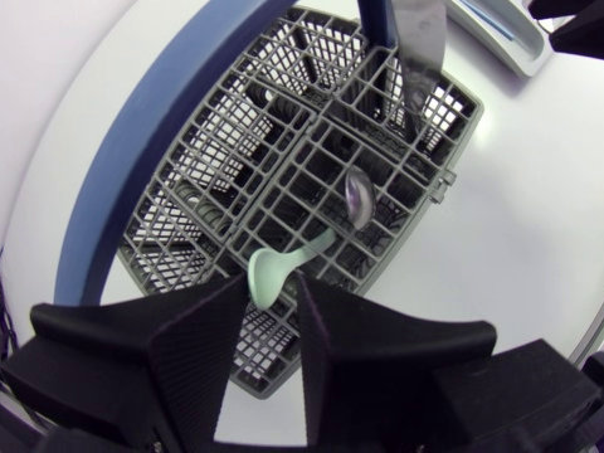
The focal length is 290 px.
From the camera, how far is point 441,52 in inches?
3.44

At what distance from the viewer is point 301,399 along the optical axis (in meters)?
0.263

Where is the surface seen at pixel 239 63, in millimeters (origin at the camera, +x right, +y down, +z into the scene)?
(-40, -106, 161)

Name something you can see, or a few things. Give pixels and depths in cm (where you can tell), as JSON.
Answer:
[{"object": "flat metal blade", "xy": [420, 39], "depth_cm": 8.1}, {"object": "mint-green utensil handle", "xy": [277, 266]}, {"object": "blue handle", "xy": [139, 165], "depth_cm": 5.4}, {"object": "silver spoon bowl", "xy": [360, 199], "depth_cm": 11.9}]

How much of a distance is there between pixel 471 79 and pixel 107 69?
53.5cm

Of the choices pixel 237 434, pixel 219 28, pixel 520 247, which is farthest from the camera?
pixel 237 434

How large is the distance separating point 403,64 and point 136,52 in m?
0.435

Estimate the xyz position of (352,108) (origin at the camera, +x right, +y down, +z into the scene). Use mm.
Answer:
(28, -62, 141)

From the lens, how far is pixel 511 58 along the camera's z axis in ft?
0.632

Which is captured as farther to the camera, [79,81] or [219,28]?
[79,81]

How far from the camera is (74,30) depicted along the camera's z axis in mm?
304

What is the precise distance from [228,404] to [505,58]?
48.9 centimetres

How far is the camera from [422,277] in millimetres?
244

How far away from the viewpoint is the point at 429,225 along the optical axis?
244 mm

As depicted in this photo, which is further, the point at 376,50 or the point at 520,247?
the point at 520,247

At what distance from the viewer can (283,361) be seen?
15.0 centimetres

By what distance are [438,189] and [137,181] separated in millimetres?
131

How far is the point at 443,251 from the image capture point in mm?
241
